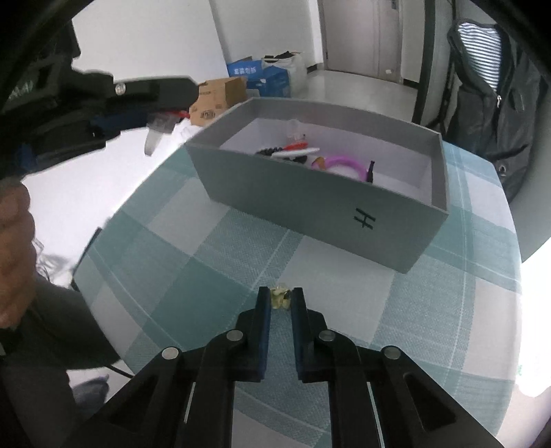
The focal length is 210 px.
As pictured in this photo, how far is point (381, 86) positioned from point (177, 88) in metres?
2.147

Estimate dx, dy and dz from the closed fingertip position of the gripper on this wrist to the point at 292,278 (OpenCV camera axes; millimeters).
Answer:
(6, -11, 8)

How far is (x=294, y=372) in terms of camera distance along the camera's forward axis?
10.3 cm

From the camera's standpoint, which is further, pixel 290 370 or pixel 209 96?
pixel 209 96

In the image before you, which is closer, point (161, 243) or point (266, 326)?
point (266, 326)

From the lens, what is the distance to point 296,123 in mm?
185

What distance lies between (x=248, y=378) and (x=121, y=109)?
0.122 meters

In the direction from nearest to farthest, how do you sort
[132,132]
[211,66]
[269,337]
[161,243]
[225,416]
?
[225,416] → [269,337] → [161,243] → [132,132] → [211,66]

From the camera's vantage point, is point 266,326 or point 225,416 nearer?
point 225,416

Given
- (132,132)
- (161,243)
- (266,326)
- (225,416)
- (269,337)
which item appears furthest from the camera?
(132,132)

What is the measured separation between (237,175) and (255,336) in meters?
0.104

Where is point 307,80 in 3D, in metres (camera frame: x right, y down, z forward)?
(0.186, -1.157, 1.223)

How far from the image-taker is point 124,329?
0.124 m

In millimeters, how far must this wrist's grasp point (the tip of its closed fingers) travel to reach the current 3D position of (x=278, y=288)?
7

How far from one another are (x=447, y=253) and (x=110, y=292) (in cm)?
29.0

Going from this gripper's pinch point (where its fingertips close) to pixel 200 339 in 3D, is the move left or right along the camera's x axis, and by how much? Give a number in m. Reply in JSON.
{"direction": "left", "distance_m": 0.053}

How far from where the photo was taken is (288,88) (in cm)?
109.8

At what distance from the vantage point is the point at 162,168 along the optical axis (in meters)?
0.235

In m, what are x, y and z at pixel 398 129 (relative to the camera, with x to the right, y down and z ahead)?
(0.095, -0.089, 0.137)

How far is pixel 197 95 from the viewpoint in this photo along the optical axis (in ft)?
0.262

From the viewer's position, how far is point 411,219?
0.091 metres

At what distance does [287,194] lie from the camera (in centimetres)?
12.8

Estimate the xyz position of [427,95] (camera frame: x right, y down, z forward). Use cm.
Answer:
(63.1, -62.1, 59.2)

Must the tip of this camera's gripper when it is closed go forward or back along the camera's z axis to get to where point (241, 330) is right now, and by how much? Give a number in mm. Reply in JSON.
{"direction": "back", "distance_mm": 46}

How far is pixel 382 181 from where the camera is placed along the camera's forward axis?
173 millimetres

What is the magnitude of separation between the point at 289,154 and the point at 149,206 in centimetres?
15.9

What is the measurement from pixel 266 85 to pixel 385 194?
1207 millimetres
